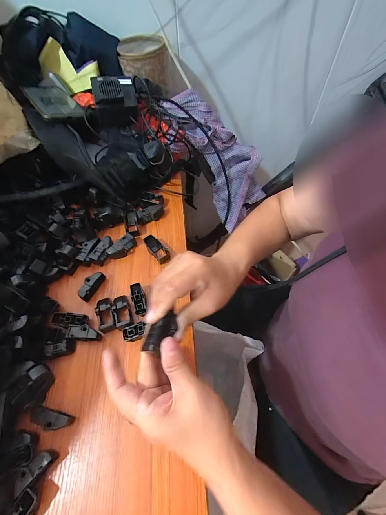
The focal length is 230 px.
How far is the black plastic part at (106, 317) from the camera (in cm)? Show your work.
Endpoints: (102, 299), (107, 332)
Physical size ≈ 4.8 cm
Size in the image = √((107 - 102)² + (332 - 299)²) = 33 px
Distance from the camera = focal length × physical size / size in the image = 230 × 4.8 / 33 = 33.5 cm
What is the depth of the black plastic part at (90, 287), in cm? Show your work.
Endpoints: (101, 272), (81, 299)
Physical size ≈ 5.1 cm
Size in the image = √((101 - 81)² + (299 - 272)²) = 34 px
Distance from the camera = focal length × physical size / size in the image = 230 × 5.1 / 34 = 34.5 cm
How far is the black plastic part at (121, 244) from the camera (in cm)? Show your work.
Endpoints: (110, 258), (133, 236)
Physical size ≈ 5.4 cm
Size in the image = √((133 - 110)² + (258 - 236)²) = 32 px
Distance from the camera = focal length × physical size / size in the image = 230 × 5.4 / 32 = 38.8 cm
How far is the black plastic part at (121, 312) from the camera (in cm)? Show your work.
Endpoints: (118, 296), (124, 328)
Physical size ≈ 4.5 cm
Size in the image = √((124 - 118)² + (328 - 296)²) = 33 px
Distance from the camera = focal length × physical size / size in the image = 230 × 4.5 / 33 = 31.4 cm
